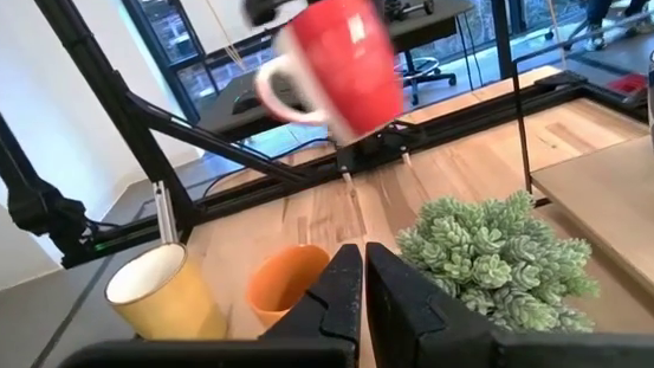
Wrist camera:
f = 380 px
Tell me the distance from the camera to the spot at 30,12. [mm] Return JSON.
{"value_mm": 2784}
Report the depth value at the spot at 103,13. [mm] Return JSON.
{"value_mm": 2969}
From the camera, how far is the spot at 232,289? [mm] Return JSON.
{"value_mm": 522}
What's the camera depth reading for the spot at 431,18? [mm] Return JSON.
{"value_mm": 908}
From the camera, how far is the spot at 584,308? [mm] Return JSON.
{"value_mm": 333}
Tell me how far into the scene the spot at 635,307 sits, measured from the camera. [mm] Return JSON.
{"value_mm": 318}
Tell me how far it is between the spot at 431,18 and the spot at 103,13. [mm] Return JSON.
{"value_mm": 3010}
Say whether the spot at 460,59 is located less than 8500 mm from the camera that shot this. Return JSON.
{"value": true}
